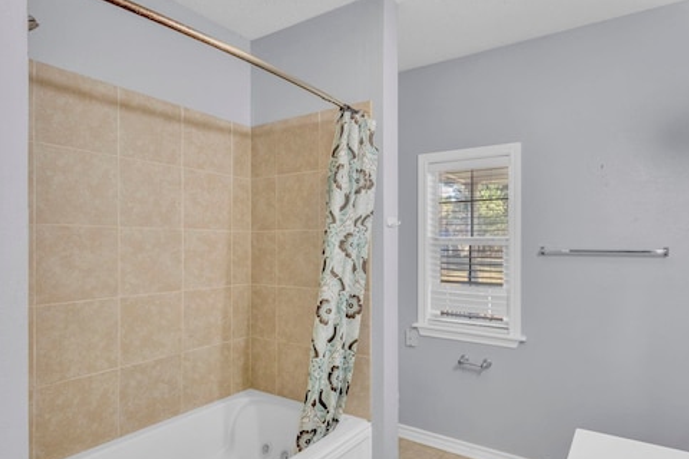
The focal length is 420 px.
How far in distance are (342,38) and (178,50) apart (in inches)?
33.7

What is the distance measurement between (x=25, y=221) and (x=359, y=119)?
146 cm

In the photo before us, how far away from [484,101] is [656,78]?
880 mm

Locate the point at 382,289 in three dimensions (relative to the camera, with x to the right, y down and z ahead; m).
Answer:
(0.19, 0.29, 2.05)

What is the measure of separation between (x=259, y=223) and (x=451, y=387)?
1.63 m

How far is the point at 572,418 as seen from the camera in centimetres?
230

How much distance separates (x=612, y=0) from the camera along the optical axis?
207 cm

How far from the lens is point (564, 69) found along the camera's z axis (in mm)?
2357

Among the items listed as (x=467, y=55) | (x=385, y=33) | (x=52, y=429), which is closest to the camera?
(x=52, y=429)

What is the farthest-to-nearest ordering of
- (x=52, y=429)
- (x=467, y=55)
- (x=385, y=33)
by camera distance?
(x=467, y=55) > (x=385, y=33) > (x=52, y=429)

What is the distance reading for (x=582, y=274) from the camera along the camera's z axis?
2280 millimetres

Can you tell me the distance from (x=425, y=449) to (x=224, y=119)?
8.02 feet

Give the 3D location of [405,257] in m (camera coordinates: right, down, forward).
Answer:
(0.43, 0.20, 2.90)

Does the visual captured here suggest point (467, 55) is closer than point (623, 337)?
No

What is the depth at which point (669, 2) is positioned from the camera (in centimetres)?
206

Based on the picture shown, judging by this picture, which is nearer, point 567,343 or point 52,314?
point 52,314

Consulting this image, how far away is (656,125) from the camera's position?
2.10m

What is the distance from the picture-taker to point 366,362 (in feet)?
6.76

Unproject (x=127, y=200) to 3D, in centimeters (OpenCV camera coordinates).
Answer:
(-101, -14, 196)

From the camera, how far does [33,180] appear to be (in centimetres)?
168

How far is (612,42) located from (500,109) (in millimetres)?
647

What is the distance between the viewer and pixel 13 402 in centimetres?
64

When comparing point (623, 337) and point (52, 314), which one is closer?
point (52, 314)
